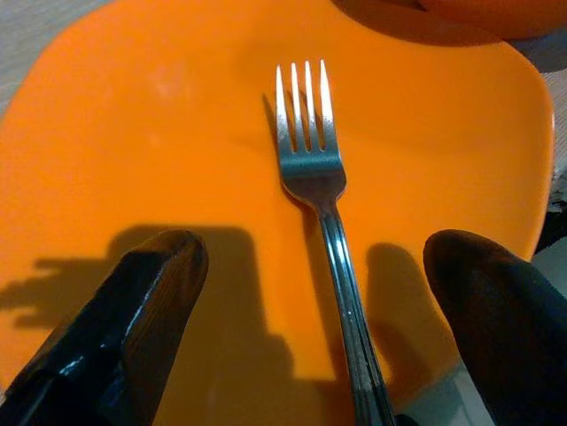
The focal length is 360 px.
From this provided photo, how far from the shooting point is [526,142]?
136 mm

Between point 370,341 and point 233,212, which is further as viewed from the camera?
point 233,212

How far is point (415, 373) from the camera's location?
99 mm

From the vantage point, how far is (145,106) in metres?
0.161

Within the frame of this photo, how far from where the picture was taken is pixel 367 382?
92 millimetres

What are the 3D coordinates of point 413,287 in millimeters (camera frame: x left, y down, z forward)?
(-40, 24, 113)

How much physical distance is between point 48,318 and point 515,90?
0.191 meters

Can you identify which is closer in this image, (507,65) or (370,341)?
(370,341)

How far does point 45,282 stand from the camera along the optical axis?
11.6 centimetres

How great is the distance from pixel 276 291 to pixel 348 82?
10.2cm

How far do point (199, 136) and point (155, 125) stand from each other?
0.021m

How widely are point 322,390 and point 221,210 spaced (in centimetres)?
7.0

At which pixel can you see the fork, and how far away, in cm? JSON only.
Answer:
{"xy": [312, 169], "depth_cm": 13.8}

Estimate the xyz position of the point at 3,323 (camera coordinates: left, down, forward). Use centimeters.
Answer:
(8.4, 3.3, 10.7)

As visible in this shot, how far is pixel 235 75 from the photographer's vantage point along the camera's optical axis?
170 mm

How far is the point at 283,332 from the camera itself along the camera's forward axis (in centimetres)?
11.0

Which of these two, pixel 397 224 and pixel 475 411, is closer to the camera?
pixel 475 411

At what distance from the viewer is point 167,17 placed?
180 mm
